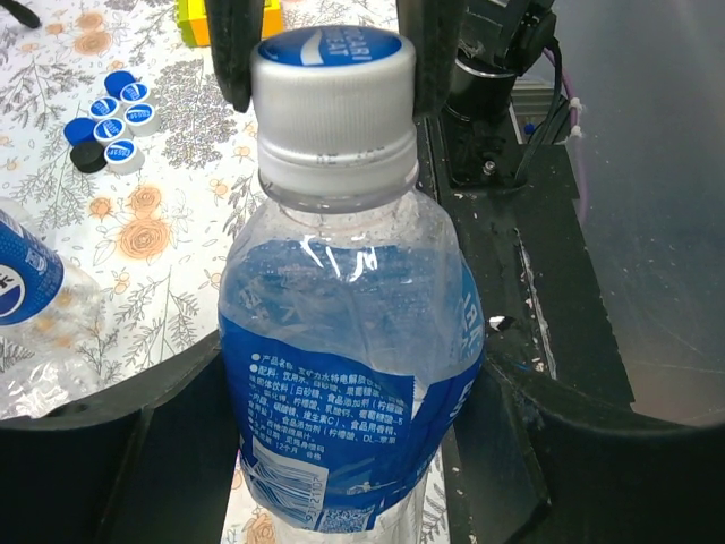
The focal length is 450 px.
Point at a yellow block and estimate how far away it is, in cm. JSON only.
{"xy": [195, 31], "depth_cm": 47.2}
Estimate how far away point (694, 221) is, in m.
0.388
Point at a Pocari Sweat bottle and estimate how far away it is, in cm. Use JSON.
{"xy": [351, 320], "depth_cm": 8.8}
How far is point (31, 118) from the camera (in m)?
0.438
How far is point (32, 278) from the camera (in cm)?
25.9
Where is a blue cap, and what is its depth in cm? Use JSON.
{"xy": [79, 130], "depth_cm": 41.5}
